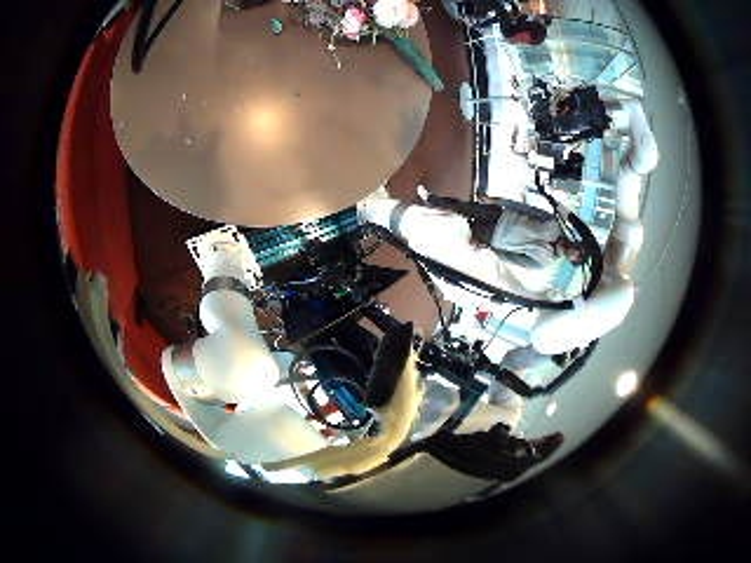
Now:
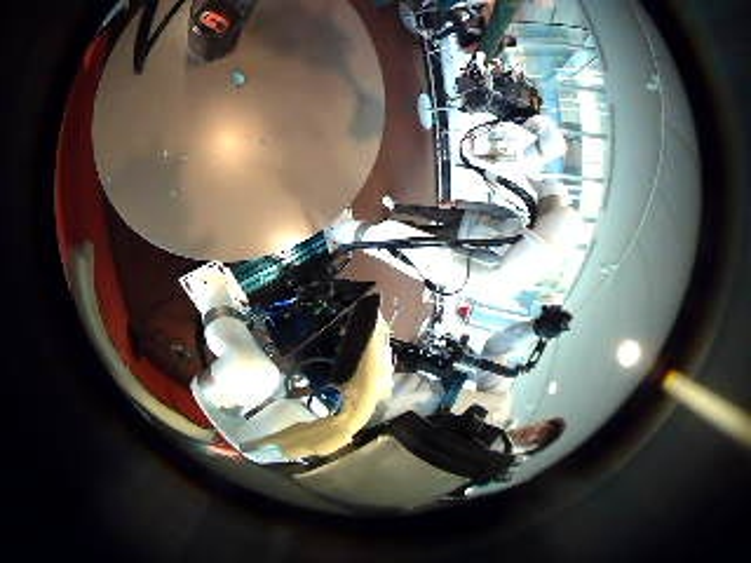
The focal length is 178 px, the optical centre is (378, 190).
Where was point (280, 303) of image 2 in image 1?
[298, 282]
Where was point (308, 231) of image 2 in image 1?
[340, 205]
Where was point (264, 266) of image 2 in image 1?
[285, 238]
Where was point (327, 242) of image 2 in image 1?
[358, 221]
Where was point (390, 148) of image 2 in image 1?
[429, 136]
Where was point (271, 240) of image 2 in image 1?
[298, 210]
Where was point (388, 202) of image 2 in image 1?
[422, 192]
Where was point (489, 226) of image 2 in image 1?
[527, 227]
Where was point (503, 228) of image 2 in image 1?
[541, 230]
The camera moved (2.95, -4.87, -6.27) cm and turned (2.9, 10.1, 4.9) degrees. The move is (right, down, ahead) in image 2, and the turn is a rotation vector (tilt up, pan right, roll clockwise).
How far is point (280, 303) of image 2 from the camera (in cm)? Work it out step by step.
In image 1: (298, 282)
Lens distortion: too large to triangulate
Depth ≈ 44.3 cm
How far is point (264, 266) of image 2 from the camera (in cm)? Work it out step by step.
In image 1: (285, 238)
Lens distortion: too large to triangulate
Depth ≈ 42.3 cm
